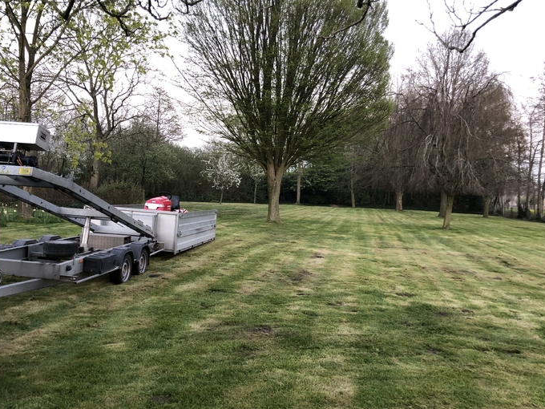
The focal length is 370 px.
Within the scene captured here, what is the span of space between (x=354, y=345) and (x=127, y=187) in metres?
20.5

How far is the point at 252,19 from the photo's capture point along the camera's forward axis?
16480 millimetres

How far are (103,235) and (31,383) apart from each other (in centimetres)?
418

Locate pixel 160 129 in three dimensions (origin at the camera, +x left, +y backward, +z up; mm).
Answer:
(9998, -33179, 6689)

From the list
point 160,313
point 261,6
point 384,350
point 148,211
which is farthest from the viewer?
point 261,6

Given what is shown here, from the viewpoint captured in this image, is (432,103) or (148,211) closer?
(148,211)

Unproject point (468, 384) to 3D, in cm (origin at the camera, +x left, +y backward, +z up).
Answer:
(-175, -341, -161)

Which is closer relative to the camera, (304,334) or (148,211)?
(304,334)

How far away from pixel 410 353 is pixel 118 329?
3.28m

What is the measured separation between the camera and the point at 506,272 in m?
9.09

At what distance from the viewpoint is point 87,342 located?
3901mm

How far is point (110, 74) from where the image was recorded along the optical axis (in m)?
14.8

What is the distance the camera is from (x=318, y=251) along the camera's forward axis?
1101 centimetres

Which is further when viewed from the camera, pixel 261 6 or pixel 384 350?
pixel 261 6

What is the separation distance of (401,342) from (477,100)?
16.7 meters

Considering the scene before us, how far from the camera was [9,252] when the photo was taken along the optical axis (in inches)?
207

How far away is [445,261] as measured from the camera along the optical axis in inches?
402

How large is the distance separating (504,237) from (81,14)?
20.1m

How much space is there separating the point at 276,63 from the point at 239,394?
52.1ft

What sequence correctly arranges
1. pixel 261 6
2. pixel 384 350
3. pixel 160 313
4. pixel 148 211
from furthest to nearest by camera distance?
pixel 261 6 → pixel 148 211 → pixel 160 313 → pixel 384 350

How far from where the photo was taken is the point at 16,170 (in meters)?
3.84

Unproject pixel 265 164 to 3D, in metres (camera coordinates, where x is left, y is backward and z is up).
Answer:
(0.36, -19.36, 2.09)

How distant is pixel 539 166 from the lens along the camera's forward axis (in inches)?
1382
